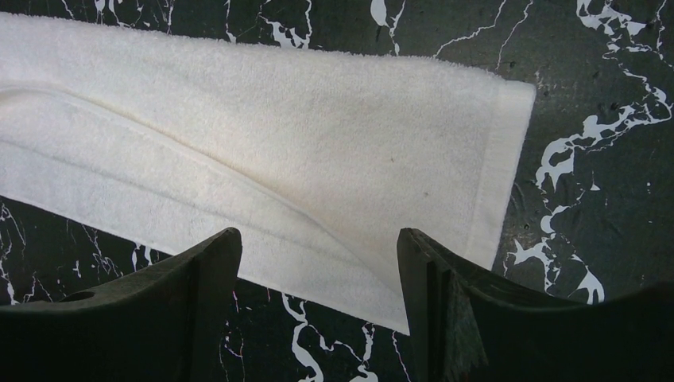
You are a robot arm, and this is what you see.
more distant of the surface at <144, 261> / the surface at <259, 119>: surface at <144, 261>
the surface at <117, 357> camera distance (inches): 2.4
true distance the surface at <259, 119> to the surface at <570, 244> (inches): 7.6
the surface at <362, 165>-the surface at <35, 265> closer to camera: surface at <362, 165>
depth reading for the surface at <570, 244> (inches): 7.2
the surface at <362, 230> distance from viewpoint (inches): 8.5
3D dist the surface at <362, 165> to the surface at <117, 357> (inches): 6.4
